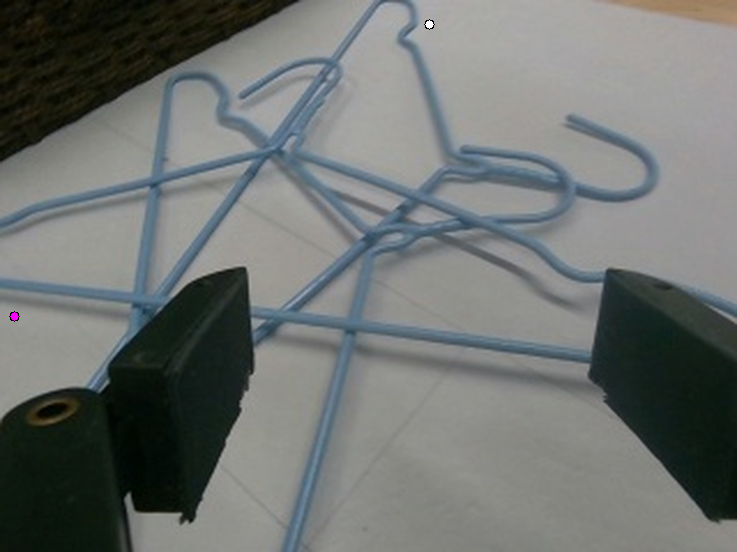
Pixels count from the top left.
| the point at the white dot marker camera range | 35.8 centimetres. |
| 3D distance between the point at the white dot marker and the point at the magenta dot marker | 31.3 centimetres. |
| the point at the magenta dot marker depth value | 21.8 centimetres. |
